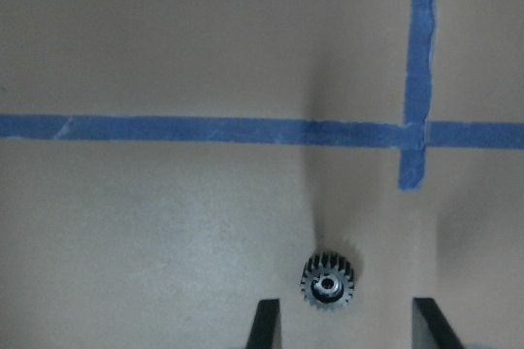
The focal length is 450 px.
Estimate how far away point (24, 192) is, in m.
0.191
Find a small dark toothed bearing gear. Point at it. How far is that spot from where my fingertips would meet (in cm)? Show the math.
Where the fingertips would meet: at (345, 324), depth: about 16.0 cm
Small dark toothed bearing gear: at (326, 283), depth: about 18.6 cm
Forward = object depth - fingertip depth = 18.6 - 16.0 = 2.6 cm
Right of the fingertips: about -0.6 cm
Down from the fingertips: about -0.8 cm
Total distance = sqrt(forward^2 + right^2 + down^2) = sqrt(2.6^2 + (-0.6)^2 + (-0.8)^2) = 2.8 cm
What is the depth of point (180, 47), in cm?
17.2
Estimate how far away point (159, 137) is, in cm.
18.1
